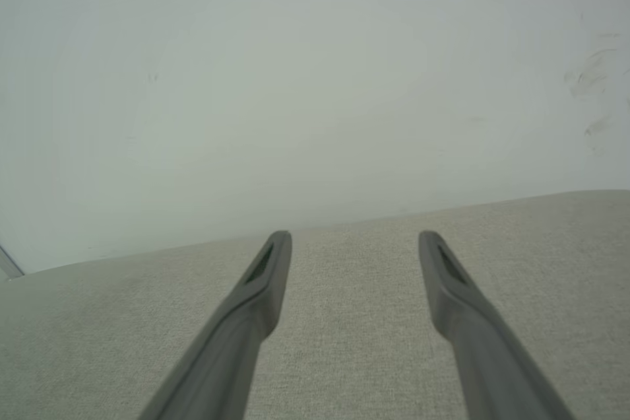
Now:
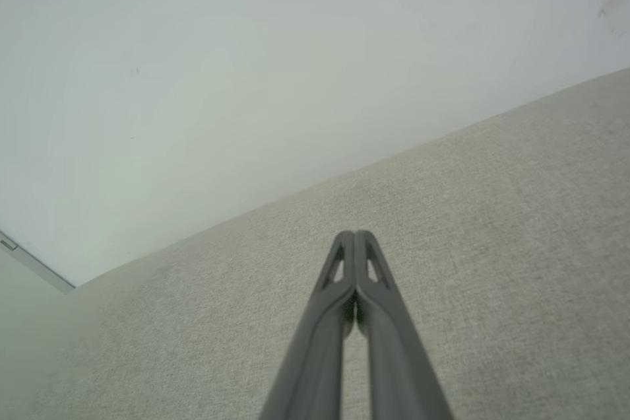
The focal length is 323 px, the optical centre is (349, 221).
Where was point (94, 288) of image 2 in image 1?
[49, 283]
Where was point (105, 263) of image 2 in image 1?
[61, 253]
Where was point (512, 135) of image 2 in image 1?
[496, 230]
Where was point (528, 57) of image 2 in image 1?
[518, 156]
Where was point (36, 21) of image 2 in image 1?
[68, 7]
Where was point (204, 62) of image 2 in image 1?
[224, 88]
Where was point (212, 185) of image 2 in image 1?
[198, 202]
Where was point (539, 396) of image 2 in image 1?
out of view
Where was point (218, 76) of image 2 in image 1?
[234, 104]
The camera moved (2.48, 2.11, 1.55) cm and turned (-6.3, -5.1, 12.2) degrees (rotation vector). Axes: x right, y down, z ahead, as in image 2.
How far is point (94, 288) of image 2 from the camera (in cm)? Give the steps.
In image 1: (49, 283)
Lens distortion: too large to triangulate
Depth ≈ 53.6 cm
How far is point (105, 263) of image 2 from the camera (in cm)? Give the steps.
In image 1: (61, 253)
Lens distortion: too large to triangulate
Depth ≈ 85.5 cm
